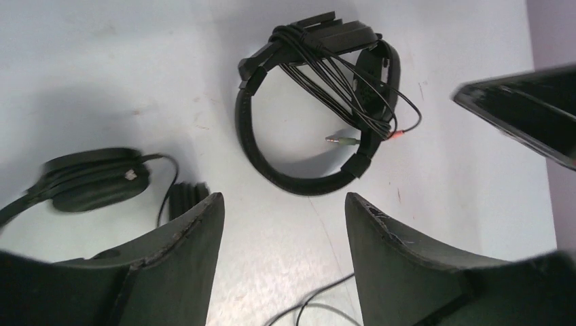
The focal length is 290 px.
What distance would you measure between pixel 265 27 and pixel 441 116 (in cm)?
26.5

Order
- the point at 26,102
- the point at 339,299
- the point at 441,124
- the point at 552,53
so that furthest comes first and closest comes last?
1. the point at 552,53
2. the point at 441,124
3. the point at 339,299
4. the point at 26,102

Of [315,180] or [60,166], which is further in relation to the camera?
[315,180]

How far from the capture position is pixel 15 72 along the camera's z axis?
226 mm

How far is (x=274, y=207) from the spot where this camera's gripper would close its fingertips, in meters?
0.171

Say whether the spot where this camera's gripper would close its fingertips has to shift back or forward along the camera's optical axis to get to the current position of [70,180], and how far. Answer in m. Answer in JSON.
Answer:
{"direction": "forward", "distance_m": 0.042}

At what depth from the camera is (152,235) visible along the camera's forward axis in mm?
89

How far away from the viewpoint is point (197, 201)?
23.2cm

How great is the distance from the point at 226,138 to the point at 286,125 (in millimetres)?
66

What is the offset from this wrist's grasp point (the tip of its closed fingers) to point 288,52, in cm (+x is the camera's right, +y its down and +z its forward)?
(0.1, -11.5, 10.6)

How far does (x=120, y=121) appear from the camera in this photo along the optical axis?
25.6 cm

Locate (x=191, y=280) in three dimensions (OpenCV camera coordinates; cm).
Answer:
(-3.3, 3.9, 9.7)

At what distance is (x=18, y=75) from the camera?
0.227 m

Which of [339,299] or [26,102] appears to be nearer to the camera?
[26,102]

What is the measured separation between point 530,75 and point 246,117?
0.688 ft

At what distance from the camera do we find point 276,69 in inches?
12.06

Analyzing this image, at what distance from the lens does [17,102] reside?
228 millimetres

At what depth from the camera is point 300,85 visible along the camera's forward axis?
12.52 inches

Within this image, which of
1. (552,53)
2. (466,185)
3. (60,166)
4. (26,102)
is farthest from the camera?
(552,53)

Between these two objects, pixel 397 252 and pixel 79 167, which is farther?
pixel 79 167

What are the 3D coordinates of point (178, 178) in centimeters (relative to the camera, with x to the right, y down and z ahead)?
(-10.6, 1.4, 27.7)

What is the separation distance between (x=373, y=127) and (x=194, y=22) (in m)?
0.200

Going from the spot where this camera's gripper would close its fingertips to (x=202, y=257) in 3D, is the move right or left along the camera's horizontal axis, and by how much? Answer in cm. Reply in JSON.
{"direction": "left", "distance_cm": 3.0}

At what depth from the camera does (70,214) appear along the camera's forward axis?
247 mm

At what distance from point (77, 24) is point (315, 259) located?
0.323 metres

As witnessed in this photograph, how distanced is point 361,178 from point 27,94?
0.330m

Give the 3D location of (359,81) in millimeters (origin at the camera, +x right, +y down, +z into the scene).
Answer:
(66, -78, 277)
